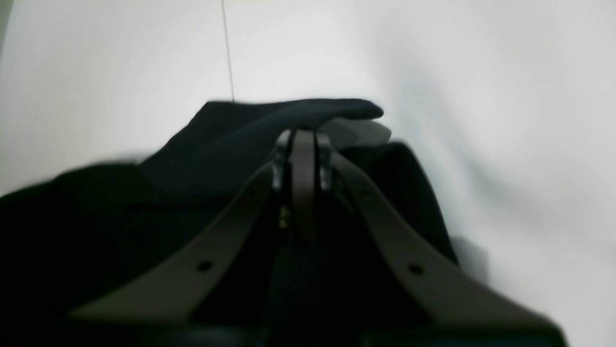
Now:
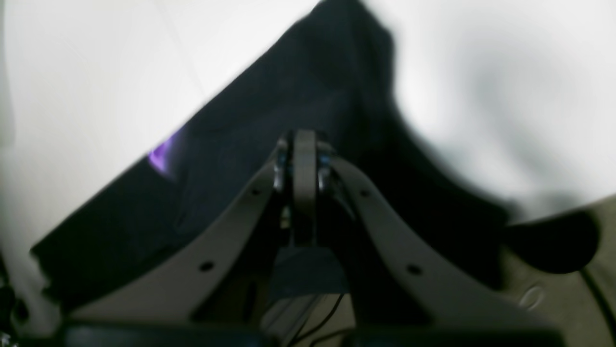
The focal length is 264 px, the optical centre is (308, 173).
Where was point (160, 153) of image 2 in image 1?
hidden
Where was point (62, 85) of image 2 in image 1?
[59, 125]
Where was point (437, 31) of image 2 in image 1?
hidden
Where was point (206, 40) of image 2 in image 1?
hidden
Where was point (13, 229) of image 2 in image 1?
out of view
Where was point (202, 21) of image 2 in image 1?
hidden
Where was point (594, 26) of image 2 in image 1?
out of view
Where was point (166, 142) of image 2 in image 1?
hidden
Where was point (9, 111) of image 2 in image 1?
out of view
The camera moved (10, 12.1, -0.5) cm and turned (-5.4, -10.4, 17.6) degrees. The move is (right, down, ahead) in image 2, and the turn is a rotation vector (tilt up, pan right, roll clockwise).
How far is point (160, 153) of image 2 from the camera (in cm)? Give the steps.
Match in image 1: hidden, so can't triangulate
Depth by eye ≈ 29.5 cm
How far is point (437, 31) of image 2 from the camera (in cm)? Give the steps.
Match in image 1: hidden, so can't triangulate
Depth by eye ≈ 16.0 cm
